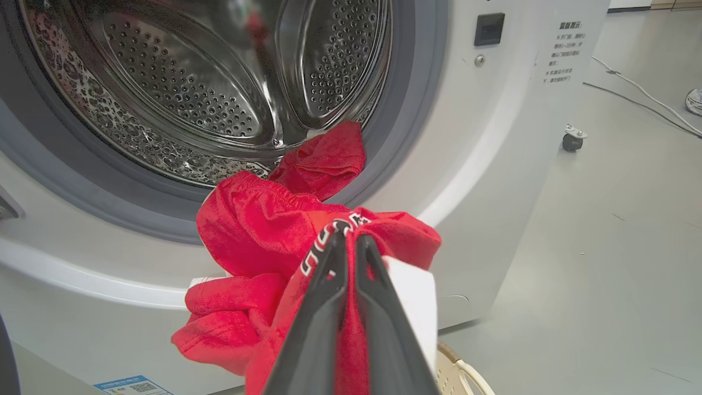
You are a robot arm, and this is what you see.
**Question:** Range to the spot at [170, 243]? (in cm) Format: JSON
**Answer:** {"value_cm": 28.1}

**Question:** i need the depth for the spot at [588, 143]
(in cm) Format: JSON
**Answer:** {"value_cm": 96.4}

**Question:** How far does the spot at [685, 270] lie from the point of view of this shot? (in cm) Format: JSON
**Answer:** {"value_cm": 57.7}

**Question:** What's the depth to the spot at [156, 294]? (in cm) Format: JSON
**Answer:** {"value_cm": 29.4}

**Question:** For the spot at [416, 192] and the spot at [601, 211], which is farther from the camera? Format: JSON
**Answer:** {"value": "spot at [601, 211]"}

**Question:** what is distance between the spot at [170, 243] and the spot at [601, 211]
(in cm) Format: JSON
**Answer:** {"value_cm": 93.6}

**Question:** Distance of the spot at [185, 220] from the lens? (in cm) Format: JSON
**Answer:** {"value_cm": 27.1}

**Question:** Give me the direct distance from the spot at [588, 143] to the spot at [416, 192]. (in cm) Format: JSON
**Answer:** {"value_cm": 100.4}

